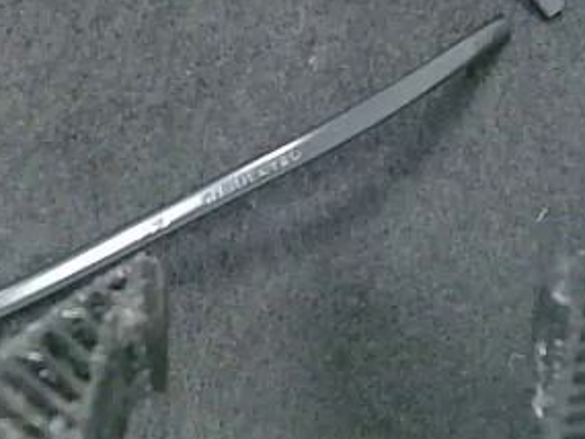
**Compute the depth of point 563,21 in camera coordinates.**
About 7.8 inches.

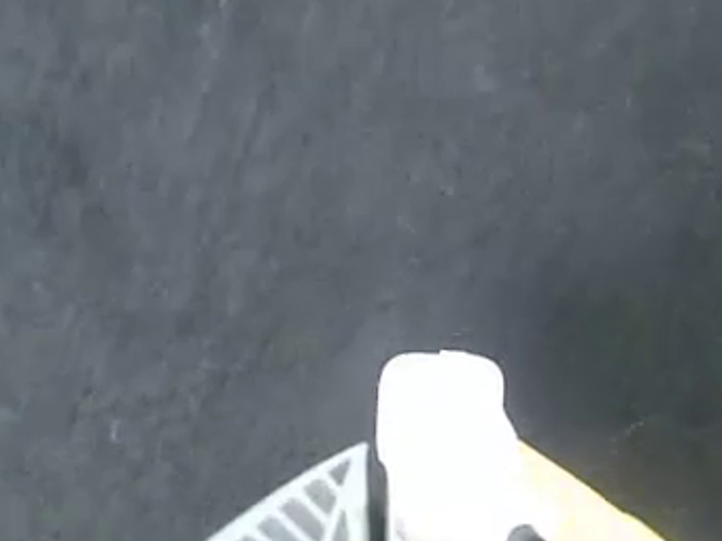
**Compute the depth of the white plug at 442,431 in camera coordinates.**
About 4.9 inches.

